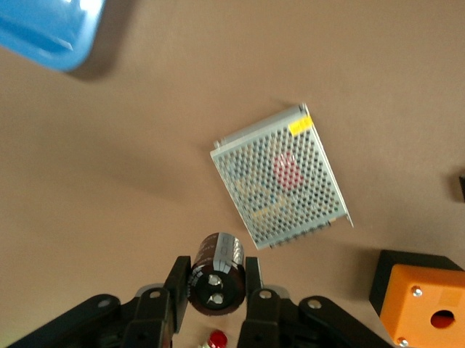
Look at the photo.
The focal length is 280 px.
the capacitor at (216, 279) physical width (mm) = 27
